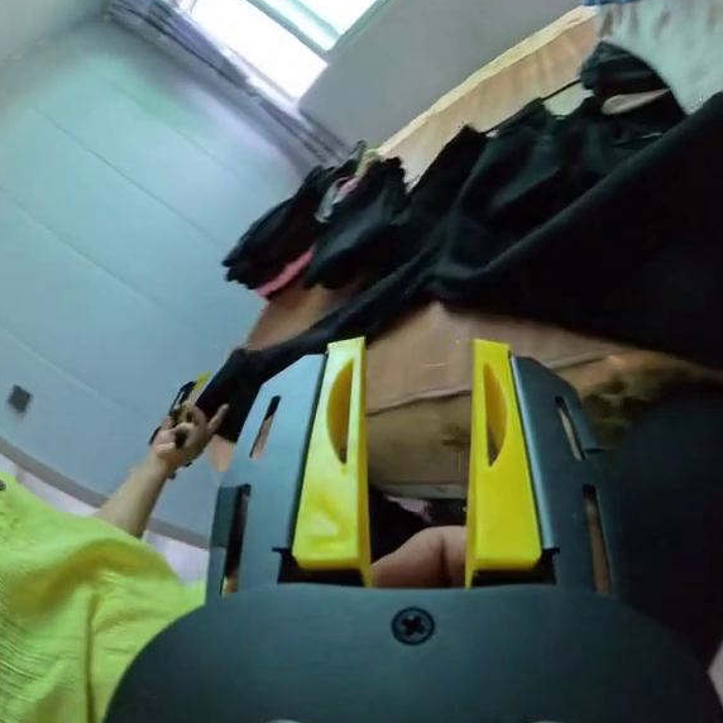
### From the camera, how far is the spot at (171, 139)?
184.7 cm

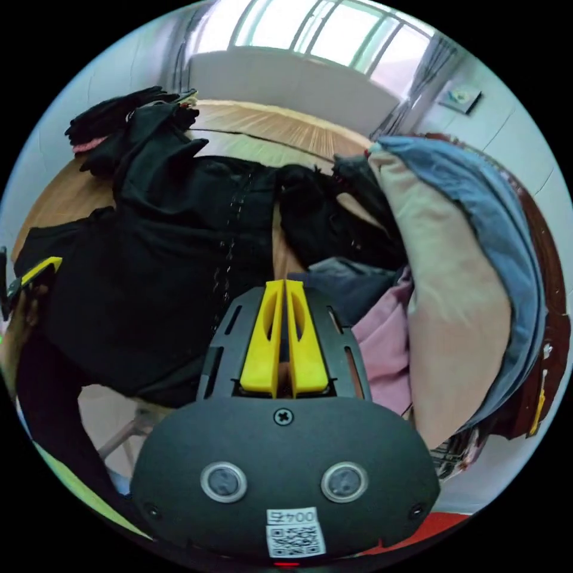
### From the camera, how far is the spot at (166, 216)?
19.5 cm

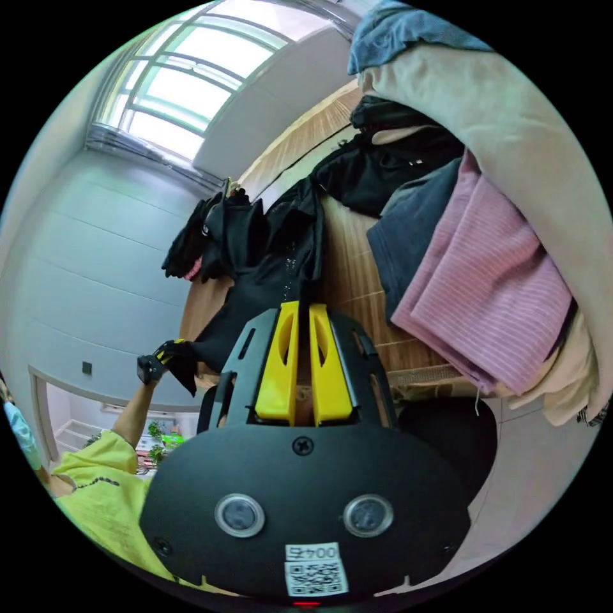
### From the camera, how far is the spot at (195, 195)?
172.1 cm

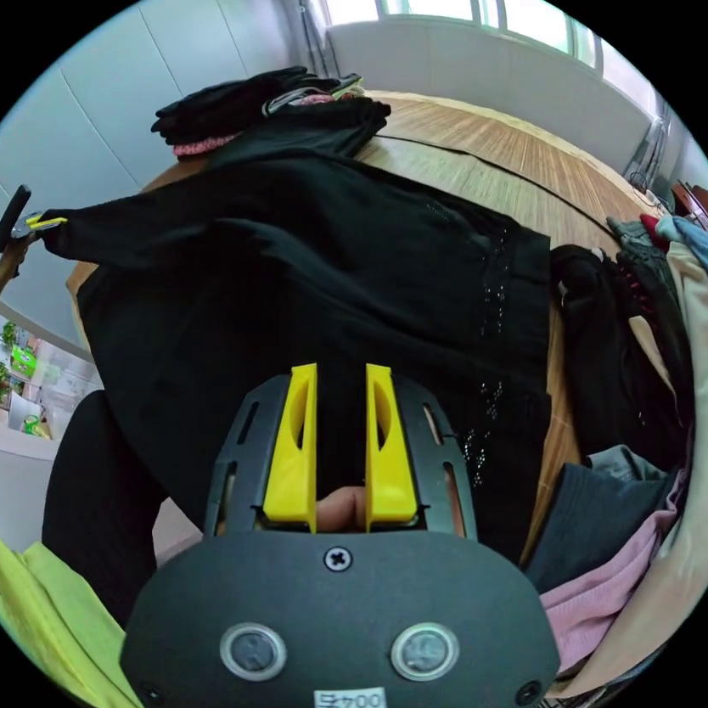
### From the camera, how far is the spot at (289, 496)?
5.8 cm

